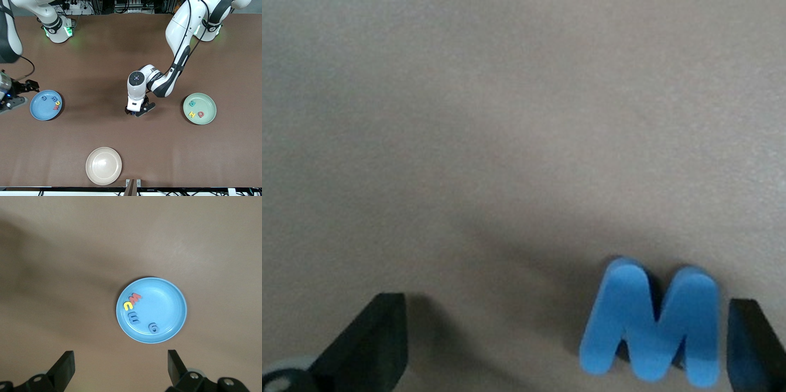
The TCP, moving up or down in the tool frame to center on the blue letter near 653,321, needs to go one centimetre up.
